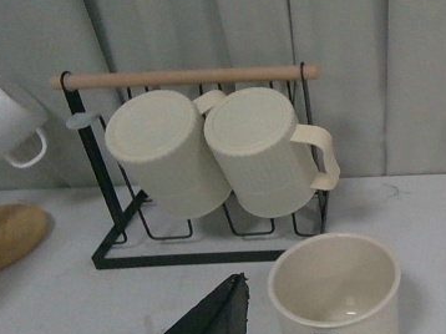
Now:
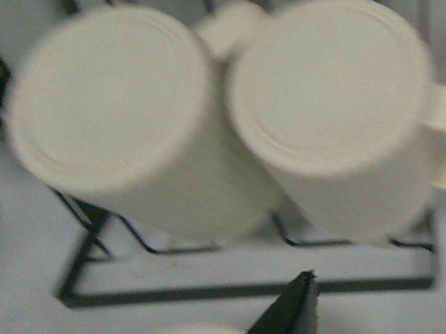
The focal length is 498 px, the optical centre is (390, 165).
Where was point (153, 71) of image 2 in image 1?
[172, 115]
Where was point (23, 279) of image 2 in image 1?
[70, 255]
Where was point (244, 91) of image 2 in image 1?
[212, 125]
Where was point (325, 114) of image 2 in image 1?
[246, 134]
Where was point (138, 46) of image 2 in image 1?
[167, 105]
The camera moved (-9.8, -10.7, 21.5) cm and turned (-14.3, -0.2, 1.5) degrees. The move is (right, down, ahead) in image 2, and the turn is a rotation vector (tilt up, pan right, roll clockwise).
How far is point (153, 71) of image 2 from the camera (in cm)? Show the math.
Match in image 1: (172, 115)
Lens distortion: small
With the camera's turn undone = (172, 115) rotated by (14.3, 0.2, -1.5) degrees = (159, -10)
Parallax in y = -10 - 71 = -81 px
Pixels from centre = -10 - 165 = -175 px
Depth = (focal length · move down - pixels from centre · move ahead) / parallax = (498 · (-10.7) - (-175) · 21.5) / (-81) = (-5328.6 - (-3762.5)) / (-81) = -1566.1 / (-81) = 19.3 cm
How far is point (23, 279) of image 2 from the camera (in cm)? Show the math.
Match in image 1: (70, 255)
Lens distortion: too large to triangulate
Depth ≈ 33.5 cm
